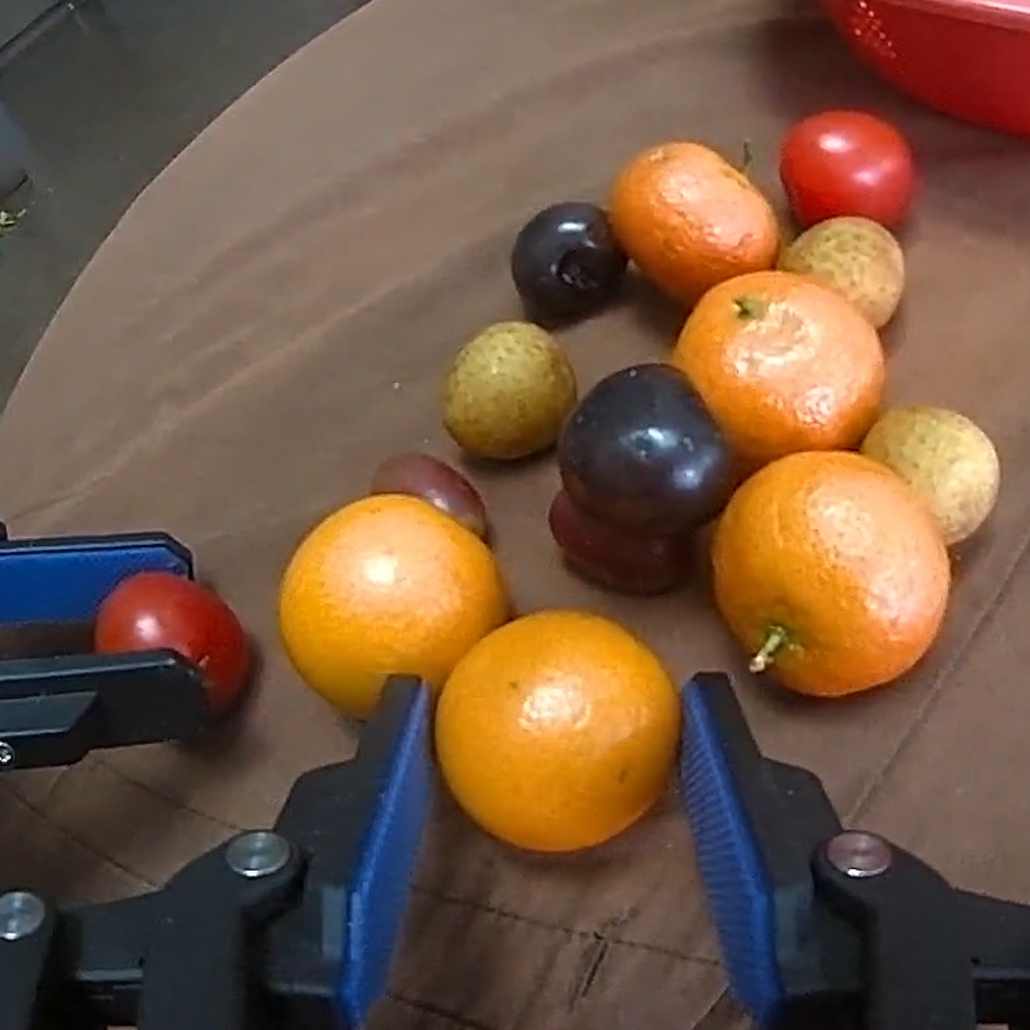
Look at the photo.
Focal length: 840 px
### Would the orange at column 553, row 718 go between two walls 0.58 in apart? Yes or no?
no

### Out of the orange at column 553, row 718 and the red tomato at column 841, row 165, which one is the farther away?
the red tomato

